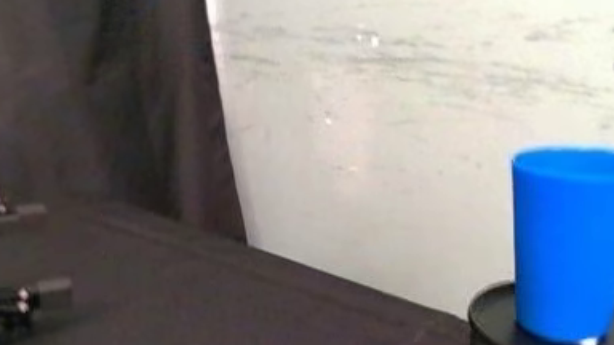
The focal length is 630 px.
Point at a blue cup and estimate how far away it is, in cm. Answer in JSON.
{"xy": [581, 198], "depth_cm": 26.3}
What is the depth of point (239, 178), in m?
1.101
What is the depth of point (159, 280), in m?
0.604
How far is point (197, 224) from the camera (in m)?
1.036
